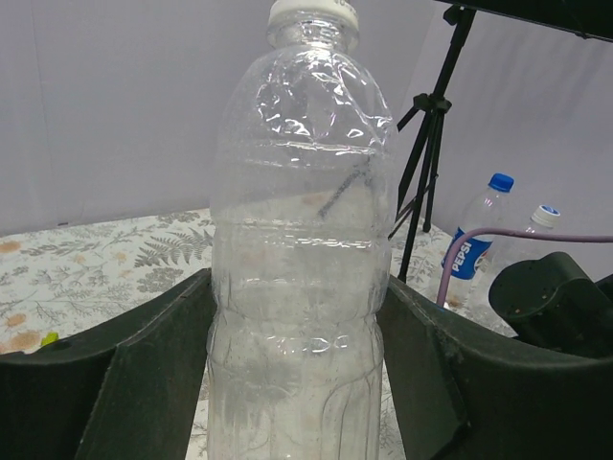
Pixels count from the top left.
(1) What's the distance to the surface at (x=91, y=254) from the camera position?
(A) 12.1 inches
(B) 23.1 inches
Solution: (B)
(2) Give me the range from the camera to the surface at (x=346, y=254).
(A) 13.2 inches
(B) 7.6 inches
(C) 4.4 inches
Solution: (C)
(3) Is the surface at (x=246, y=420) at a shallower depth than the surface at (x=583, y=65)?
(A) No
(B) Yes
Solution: (B)
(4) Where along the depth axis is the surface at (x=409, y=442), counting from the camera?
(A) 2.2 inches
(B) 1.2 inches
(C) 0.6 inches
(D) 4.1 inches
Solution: (D)
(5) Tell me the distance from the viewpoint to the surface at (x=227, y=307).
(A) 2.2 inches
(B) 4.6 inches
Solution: (B)
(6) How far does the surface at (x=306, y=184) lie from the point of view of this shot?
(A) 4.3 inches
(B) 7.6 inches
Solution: (A)
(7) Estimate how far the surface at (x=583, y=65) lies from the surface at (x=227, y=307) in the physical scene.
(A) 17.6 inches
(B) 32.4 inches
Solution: (B)
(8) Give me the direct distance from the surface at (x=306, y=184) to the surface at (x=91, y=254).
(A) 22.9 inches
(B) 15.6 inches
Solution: (A)
